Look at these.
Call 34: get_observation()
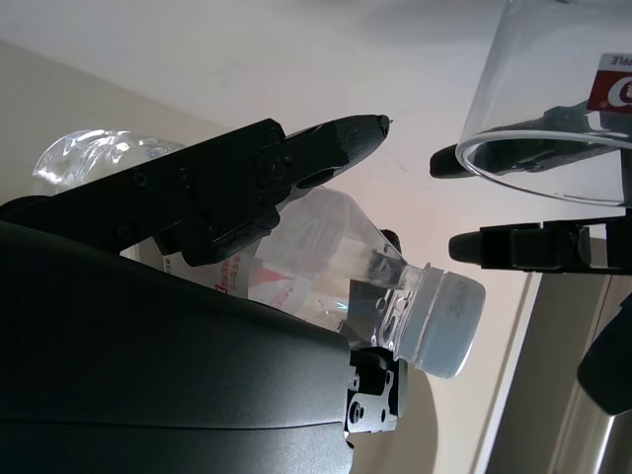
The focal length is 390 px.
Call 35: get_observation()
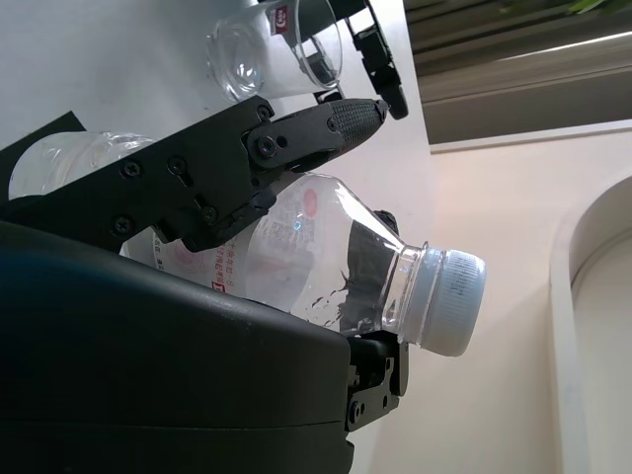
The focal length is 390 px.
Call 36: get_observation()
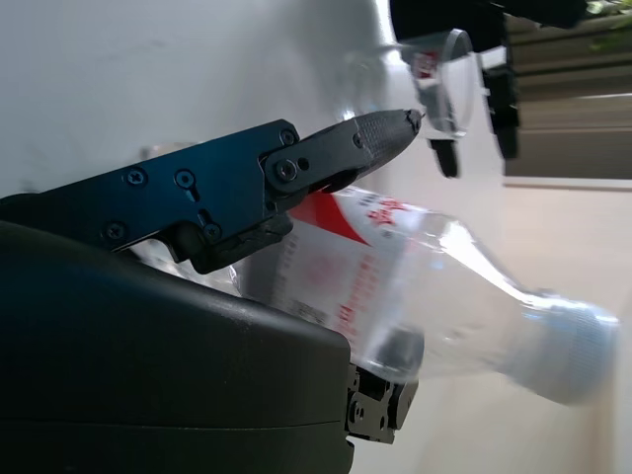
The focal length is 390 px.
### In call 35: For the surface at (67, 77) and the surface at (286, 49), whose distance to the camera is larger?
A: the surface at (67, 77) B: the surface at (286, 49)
B

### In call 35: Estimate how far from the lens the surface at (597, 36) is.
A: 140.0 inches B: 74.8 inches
B

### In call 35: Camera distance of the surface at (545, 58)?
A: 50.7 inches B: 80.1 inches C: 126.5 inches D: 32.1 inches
B

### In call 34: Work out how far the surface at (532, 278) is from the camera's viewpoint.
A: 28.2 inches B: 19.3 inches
A

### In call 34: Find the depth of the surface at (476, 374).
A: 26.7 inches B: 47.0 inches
A

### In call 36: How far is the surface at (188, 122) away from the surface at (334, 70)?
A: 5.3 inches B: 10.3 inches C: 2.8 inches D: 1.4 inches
A

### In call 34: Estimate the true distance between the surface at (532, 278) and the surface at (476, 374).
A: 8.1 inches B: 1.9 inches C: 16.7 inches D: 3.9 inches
A

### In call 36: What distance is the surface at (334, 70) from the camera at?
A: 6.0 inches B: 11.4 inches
B

